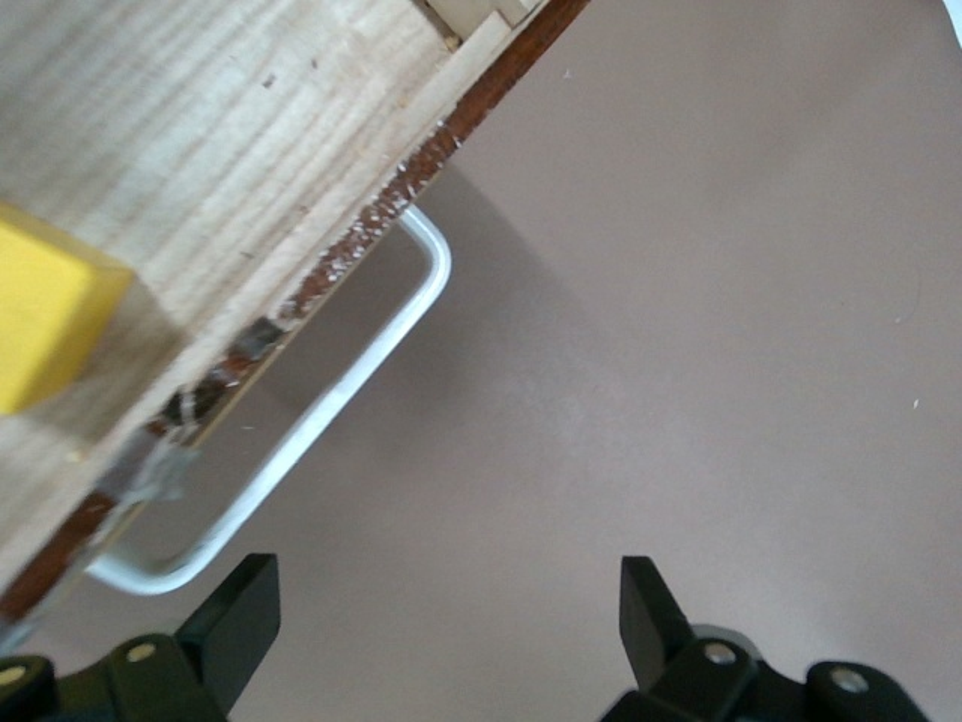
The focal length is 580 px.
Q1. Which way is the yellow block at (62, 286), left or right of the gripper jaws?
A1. left

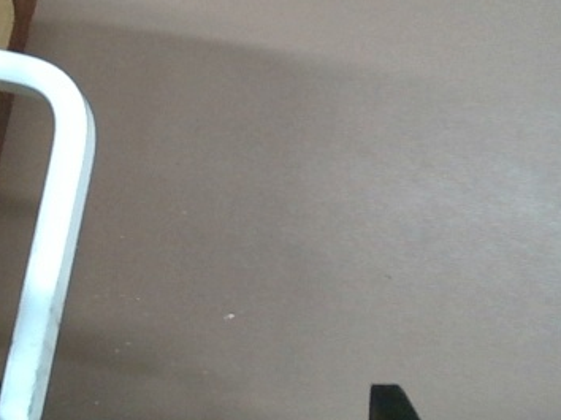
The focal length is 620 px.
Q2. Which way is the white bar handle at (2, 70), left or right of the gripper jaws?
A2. left

